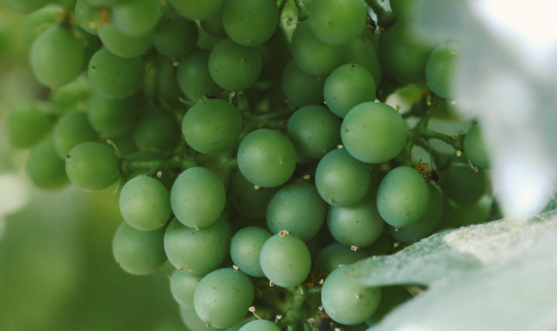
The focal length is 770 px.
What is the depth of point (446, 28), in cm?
11.2
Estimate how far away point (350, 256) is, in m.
0.146
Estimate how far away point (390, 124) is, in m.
0.136
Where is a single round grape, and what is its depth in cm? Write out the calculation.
Location: (197, 246)
Endpoints: (164, 250), (229, 241)
Span in the image = √((229 − 164)² + (250 − 241)²) = 66 px
Physical span ≈ 1.2 cm
Distance from the camera = focal length × physical span ÷ span in the image = 770 × 1.2 ÷ 66 = 14.0 cm
